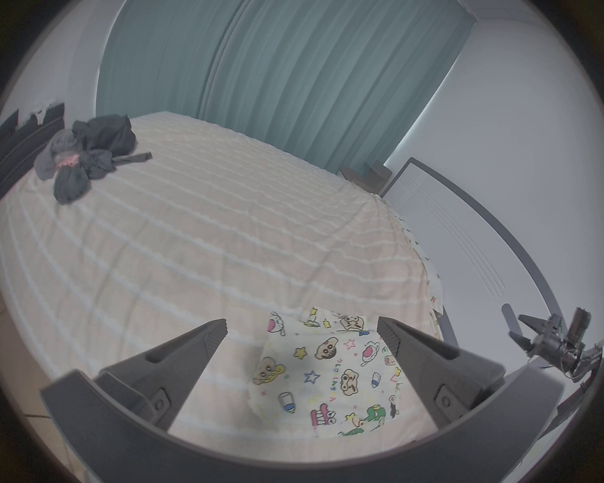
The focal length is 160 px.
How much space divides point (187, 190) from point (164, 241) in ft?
0.69

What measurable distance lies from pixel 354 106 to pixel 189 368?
65.19 inches

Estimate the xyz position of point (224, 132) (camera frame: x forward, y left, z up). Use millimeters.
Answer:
(898, 511, 723)

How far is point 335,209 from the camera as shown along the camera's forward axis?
0.74 metres

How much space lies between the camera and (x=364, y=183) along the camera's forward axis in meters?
1.36

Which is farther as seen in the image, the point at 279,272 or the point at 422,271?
the point at 422,271

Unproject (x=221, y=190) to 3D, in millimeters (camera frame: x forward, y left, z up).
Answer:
(494, 262, 168)

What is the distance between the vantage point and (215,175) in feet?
1.76

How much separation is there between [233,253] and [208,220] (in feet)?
0.40

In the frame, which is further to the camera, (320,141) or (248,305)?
(320,141)

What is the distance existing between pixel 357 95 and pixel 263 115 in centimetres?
80.7

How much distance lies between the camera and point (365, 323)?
0.34m

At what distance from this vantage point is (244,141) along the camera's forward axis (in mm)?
923

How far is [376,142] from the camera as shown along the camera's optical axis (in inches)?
52.64

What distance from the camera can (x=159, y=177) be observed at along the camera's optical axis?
40.3cm

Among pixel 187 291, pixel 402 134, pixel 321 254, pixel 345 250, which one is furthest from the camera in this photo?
pixel 402 134

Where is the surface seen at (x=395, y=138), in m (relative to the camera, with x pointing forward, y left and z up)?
(1.267, -0.902, 0.989)

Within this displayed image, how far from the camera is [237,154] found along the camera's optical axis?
29.18 inches

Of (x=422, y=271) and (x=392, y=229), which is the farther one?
(x=392, y=229)

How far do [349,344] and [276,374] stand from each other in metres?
0.15

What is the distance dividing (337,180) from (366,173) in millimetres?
673

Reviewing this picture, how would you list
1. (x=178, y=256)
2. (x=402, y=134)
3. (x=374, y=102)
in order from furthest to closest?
1. (x=402, y=134)
2. (x=374, y=102)
3. (x=178, y=256)

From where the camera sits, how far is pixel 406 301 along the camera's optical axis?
441mm
